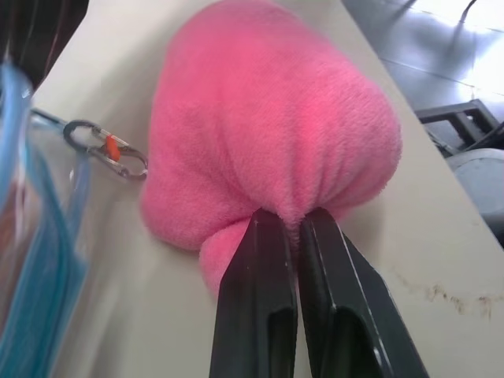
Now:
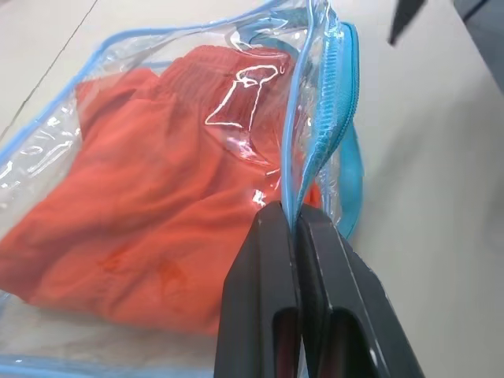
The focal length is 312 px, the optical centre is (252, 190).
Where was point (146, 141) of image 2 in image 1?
out of view
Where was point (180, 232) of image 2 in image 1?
out of view
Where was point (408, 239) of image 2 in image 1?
hidden
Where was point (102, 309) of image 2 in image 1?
out of view
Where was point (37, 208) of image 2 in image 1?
out of view
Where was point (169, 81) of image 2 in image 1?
out of view
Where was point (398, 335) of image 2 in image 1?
on the gripper
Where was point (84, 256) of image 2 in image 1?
out of view
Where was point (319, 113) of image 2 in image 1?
out of view
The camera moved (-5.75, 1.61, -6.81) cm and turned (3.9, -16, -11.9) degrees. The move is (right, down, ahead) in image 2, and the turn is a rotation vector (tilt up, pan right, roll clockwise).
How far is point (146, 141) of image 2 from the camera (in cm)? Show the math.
In image 1: out of view, so can't triangulate
Depth by eye ≈ 18.7 cm
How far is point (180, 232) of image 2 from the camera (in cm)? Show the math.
In image 1: out of view, so can't triangulate
Depth by eye ≈ 15.8 cm
